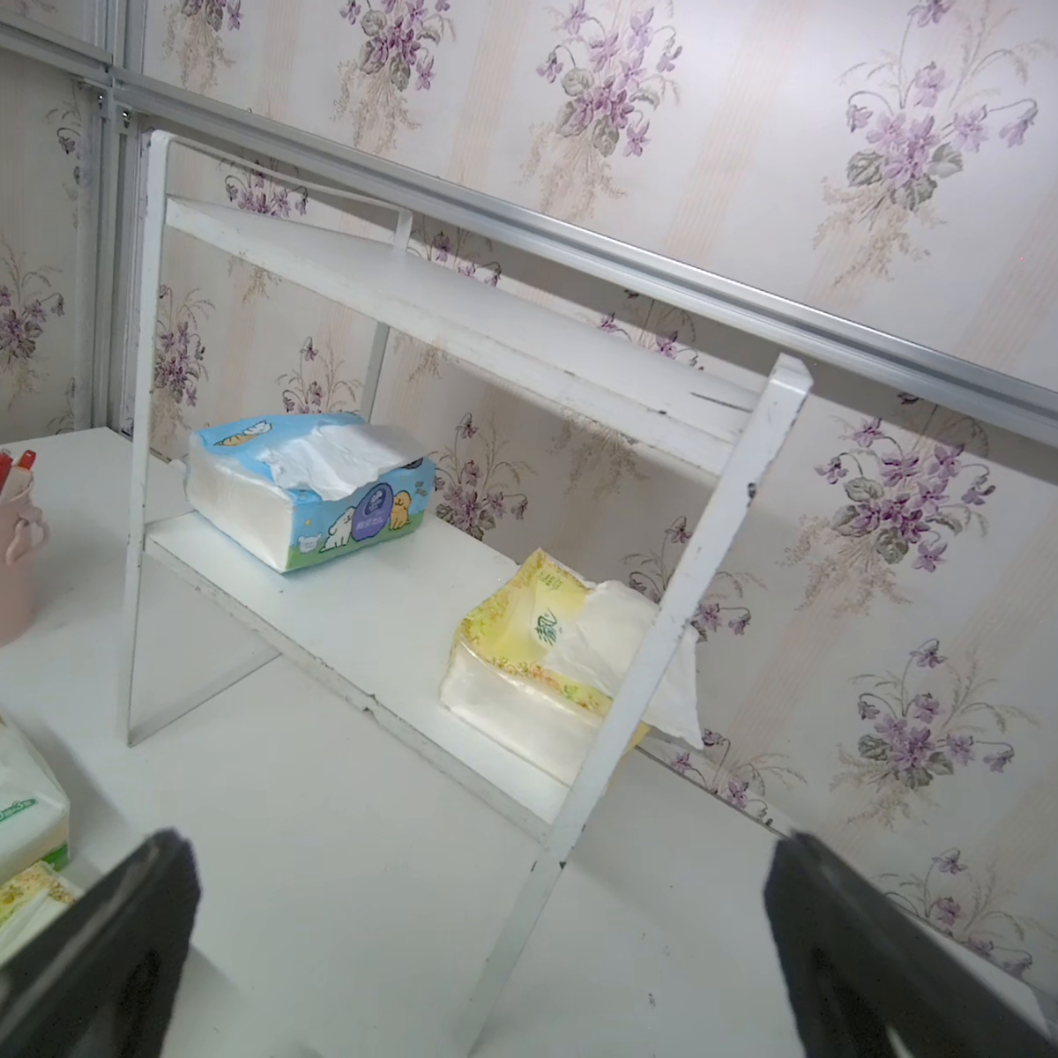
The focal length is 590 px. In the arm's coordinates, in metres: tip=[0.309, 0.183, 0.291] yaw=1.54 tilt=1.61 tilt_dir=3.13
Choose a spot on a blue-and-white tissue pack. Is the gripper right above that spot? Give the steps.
Blue-and-white tissue pack: at (314, 495)
Going straight down, the gripper lands: below the picture
Offset right in the picture ≈ -0.079 m
Offset up in the picture ≈ 0.253 m
Picture right, in the arm's axes = (cos(yaw), sin(yaw)) = (cos(1.54), sin(1.54)) = (0.031, 1.000)
Picture up, in the arm's axes = (-sin(yaw), cos(yaw)) = (-1.000, 0.031)
Move = offset right × picture right + offset up × picture up = -0.079 × (0.031, 1.000) + 0.253 × (-1.000, 0.031) = (-0.255, -0.071) m
Target = tip + move = (0.309, 0.183) + (-0.255, -0.071) = (0.054, 0.112) m
Distance to move = √((-0.255)² + (-0.071)²) = 0.265 m
Lined up (within 0.02 m)? 0.265 ≥ 0.02, so no
